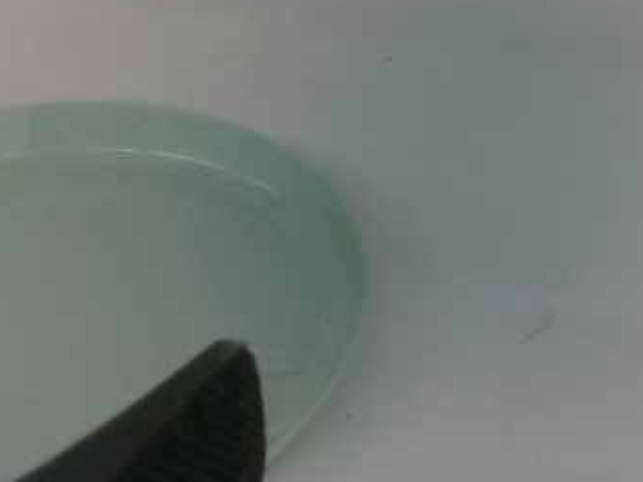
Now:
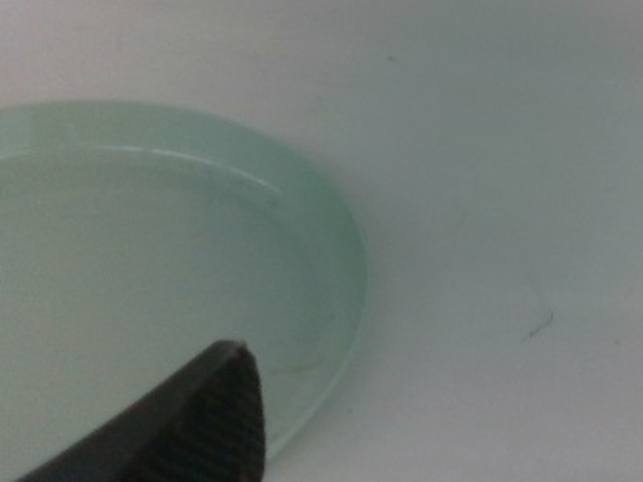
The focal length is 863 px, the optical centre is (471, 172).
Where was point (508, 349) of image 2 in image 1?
[507, 351]
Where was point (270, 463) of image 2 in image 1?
[270, 466]
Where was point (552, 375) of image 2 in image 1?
[551, 377]
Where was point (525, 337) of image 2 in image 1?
[524, 339]
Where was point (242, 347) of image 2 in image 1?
on the gripper
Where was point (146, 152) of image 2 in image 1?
[144, 153]
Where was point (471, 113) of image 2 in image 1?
[470, 114]
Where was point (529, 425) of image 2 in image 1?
[528, 428]
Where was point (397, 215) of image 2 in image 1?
[395, 216]
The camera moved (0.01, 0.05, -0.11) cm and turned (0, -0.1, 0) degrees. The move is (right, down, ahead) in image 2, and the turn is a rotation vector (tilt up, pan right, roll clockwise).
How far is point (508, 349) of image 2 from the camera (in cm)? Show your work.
Match in image 1: (507, 351)
Lens distortion: small
With the camera's turn undone = (507, 351) rotated by (0, 0.1, 0) degrees = (509, 351)
Parallax in y = 351 - 349 = 2 px, too small to triangulate
Estimated depth ≈ 29.1 cm
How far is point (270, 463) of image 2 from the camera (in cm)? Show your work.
Match in image 1: (270, 466)
Lens distortion: small
With the camera's turn undone = (270, 466) rotated by (0, 0.1, 0) degrees = (272, 466)
Parallax in y = 466 - 463 = 3 px, too small to triangulate
Estimated depth ≈ 24.5 cm
